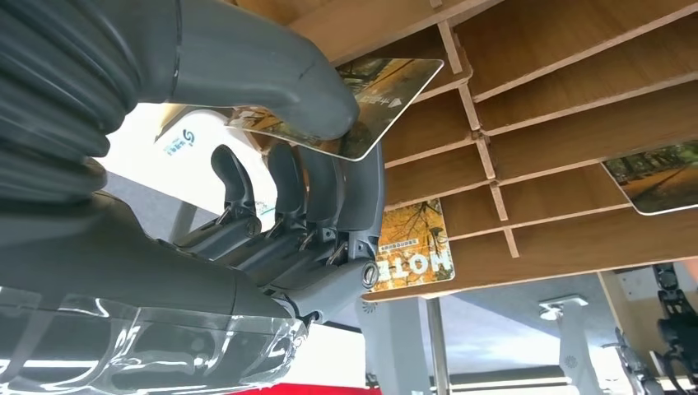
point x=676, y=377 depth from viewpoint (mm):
1623
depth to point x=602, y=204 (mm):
171
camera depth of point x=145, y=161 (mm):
309
